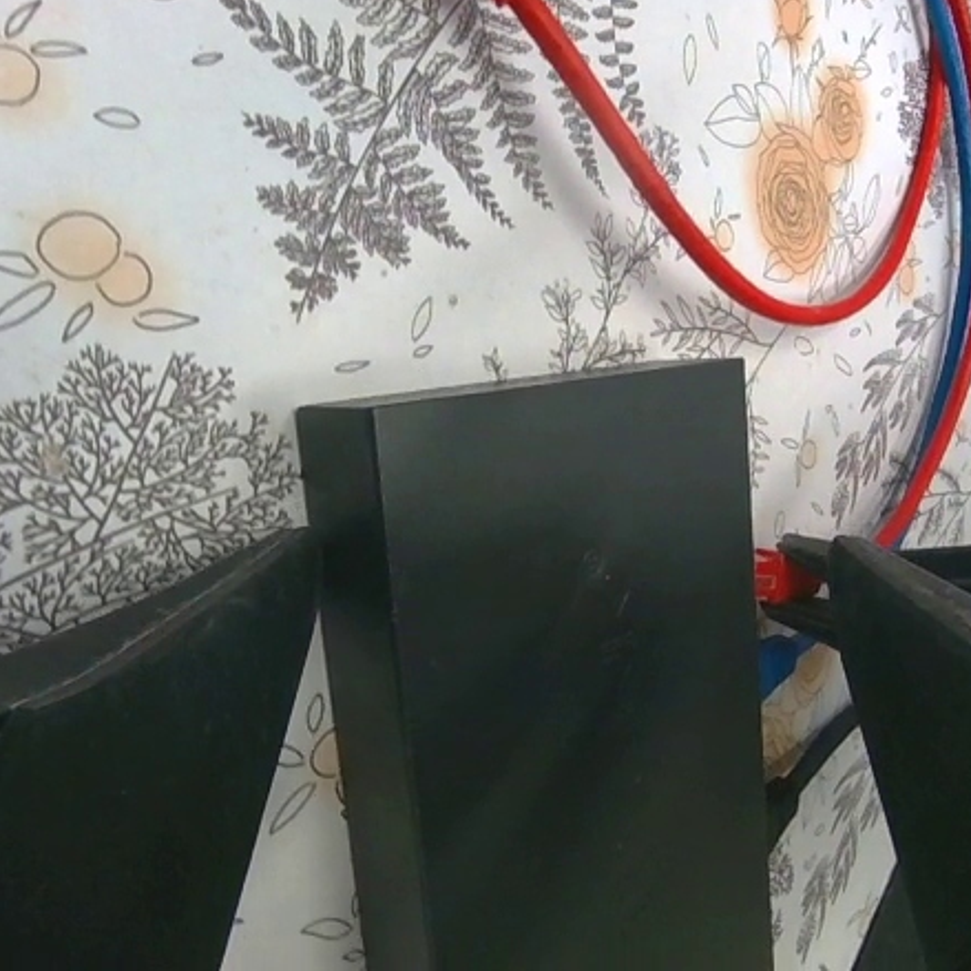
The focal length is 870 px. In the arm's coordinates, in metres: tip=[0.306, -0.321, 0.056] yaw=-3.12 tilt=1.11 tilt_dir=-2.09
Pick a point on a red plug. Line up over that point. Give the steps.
Red plug: pixel (781, 582)
Spot straight below the gripper: (537, 548)
Gap right in the image ≈ 0.096 m
Gap up in the image ≈ -0.017 m
Image right, in the arm's axes = (cos(yaw), sin(yaw)) = (cos(-3.12), sin(-3.12)) = (-1.000, -0.022)
Image up, in the arm's axes = (-sin(yaw), cos(yaw)) = (0.022, -1.000)
Move = gap right × image right + gap up × image up = 0.096 × (-1.000, -0.022) + (-0.017) × (0.022, -1.000) = (-0.096, 0.015) m
New position = tip + move = (0.306, -0.321) + (-0.096, 0.015) = (0.210, -0.306) m
Distance to move = √((-0.096)² + 0.015²) = 0.097 m
Lined up already (within 0.02 m)? 0.097 ≥ 0.02, so no
